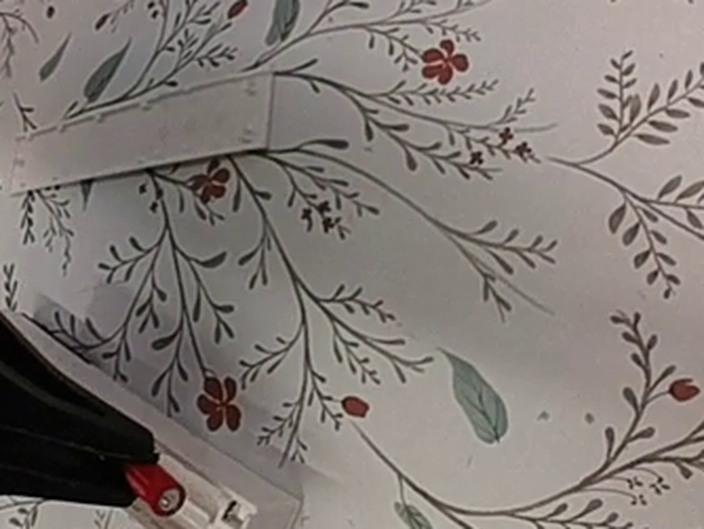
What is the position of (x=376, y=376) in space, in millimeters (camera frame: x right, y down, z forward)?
(7, 30, 193)

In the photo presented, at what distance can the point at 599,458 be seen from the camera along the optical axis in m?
0.159

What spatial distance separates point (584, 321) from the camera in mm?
167

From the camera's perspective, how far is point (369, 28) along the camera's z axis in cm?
21.6

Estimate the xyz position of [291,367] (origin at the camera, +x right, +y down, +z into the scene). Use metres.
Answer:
(-0.017, 0.030, 0.208)

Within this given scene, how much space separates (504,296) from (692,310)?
1.86 inches

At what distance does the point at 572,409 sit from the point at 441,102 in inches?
3.59

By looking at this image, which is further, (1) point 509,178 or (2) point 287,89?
(2) point 287,89

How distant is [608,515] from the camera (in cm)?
15.5

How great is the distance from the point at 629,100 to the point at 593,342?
0.061 meters

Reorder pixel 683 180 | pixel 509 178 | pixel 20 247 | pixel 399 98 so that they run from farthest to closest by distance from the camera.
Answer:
pixel 20 247, pixel 399 98, pixel 509 178, pixel 683 180

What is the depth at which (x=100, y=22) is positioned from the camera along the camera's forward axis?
29.3 cm

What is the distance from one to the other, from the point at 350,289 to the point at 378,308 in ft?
0.035

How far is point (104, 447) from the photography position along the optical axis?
0.171 metres

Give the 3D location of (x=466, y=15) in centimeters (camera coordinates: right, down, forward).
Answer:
(3.4, -7.2, 19.9)

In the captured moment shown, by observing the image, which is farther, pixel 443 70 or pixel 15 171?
pixel 15 171

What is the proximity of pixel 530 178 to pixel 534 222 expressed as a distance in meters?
0.012

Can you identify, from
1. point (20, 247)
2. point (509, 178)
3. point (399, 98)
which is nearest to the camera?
point (509, 178)

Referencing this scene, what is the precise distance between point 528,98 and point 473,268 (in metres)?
0.048

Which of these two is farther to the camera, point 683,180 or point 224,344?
point 224,344

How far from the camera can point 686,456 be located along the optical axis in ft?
0.488

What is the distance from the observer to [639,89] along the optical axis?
169mm

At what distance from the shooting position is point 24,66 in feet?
1.052
